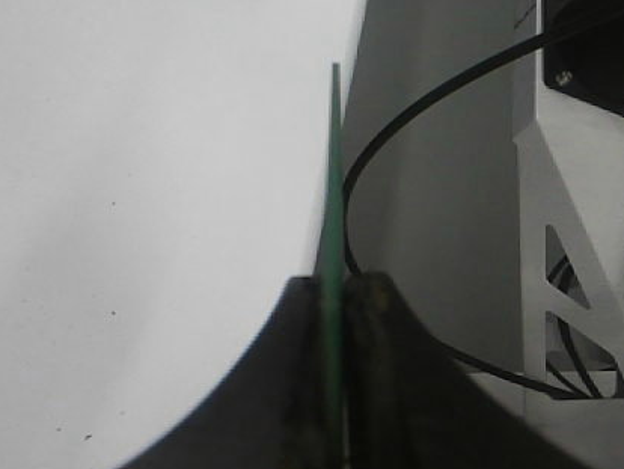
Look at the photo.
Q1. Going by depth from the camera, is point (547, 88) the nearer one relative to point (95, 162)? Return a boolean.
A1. false

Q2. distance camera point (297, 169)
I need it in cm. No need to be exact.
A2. 32 cm

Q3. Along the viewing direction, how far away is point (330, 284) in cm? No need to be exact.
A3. 12 cm

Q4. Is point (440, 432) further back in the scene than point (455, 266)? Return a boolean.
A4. false

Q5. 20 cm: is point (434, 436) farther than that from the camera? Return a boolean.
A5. false

